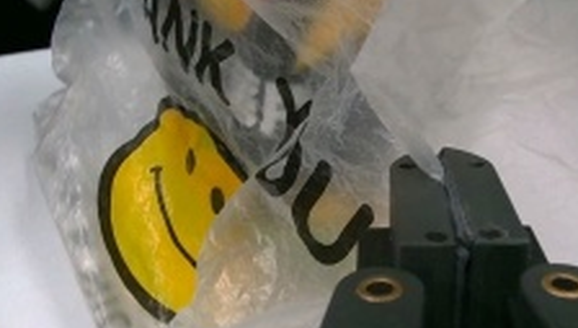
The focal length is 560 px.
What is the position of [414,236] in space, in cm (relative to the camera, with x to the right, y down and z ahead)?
(1.9, 1.1, 8.3)

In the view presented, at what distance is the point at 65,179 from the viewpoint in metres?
0.331

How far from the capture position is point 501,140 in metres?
0.182

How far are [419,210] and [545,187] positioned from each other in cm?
10.7

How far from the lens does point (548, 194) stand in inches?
6.96

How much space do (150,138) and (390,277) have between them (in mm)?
202

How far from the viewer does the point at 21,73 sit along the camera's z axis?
0.423 metres

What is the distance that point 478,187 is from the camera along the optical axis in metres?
0.097

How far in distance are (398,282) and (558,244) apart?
4.78 inches

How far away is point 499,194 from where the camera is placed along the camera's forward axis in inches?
3.60

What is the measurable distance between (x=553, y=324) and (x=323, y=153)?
0.393ft

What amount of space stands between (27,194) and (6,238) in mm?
31

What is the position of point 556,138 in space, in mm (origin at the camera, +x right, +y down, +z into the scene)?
(92, -9, 182)

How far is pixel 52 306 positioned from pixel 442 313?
0.237 m

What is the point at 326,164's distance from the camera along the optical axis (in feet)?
0.581

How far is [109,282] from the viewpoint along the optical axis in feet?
0.893

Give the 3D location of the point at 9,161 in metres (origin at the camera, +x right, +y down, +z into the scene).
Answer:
(-0.157, -0.002, 0.352)

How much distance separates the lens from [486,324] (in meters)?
0.079
